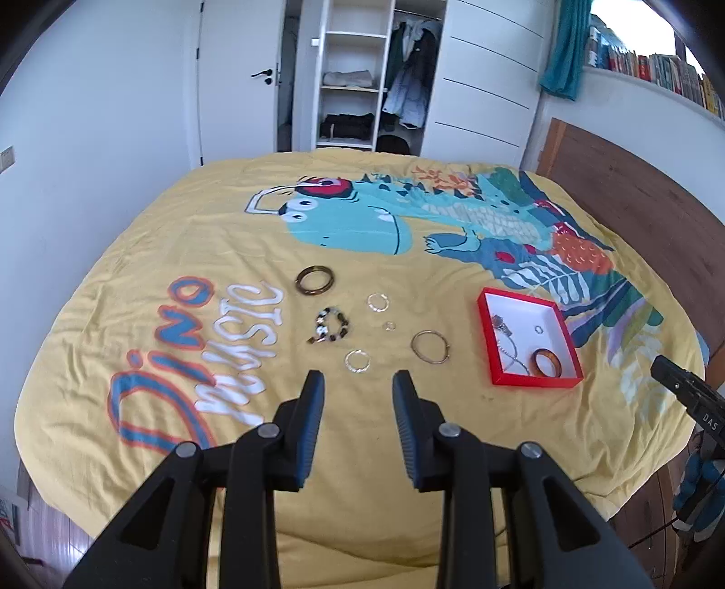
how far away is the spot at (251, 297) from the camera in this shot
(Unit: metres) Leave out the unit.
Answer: 0.490
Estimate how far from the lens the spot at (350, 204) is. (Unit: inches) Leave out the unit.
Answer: 31.2
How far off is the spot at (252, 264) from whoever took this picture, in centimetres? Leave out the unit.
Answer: 54.9
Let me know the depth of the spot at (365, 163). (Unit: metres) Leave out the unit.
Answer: 1.086
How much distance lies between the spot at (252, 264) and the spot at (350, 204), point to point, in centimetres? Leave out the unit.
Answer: 38.0
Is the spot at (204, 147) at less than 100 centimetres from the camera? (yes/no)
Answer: no
